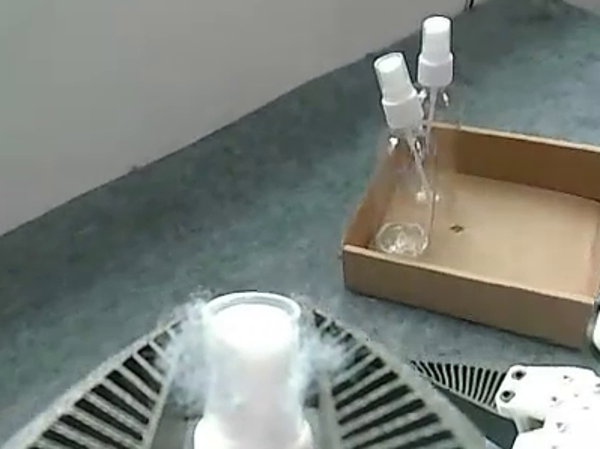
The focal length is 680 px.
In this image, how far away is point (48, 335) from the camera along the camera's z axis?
1.506ft

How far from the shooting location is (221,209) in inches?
21.23

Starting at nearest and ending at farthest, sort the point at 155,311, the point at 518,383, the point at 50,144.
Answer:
the point at 518,383 < the point at 155,311 < the point at 50,144

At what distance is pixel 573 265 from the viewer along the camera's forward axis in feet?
1.536

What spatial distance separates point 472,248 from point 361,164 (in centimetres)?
12.6

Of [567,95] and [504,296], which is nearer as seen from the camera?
[504,296]

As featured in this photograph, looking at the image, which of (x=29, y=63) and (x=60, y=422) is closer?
(x=60, y=422)

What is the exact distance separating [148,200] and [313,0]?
0.240 m

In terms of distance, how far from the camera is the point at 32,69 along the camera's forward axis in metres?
0.488

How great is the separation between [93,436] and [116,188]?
49.4 cm

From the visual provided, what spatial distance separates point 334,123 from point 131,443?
53.1 cm

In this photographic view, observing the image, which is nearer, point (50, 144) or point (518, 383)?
point (518, 383)

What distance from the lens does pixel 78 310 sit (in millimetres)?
473

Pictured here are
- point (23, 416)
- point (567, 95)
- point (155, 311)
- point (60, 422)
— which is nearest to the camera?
point (60, 422)

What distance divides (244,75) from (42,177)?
0.660 feet

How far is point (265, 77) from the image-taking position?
0.631m

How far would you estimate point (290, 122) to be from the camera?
618 mm

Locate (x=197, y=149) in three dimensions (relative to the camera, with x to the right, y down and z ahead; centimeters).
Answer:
(-9.1, -6.7, 60.1)

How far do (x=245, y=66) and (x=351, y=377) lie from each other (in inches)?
20.88

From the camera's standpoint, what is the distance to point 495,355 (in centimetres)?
42.1

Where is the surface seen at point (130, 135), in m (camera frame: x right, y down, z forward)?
(-0.145, -0.076, 0.570)

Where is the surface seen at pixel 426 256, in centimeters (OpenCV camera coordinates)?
(8.8, 2.2, 48.4)

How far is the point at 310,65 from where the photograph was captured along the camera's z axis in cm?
65.9
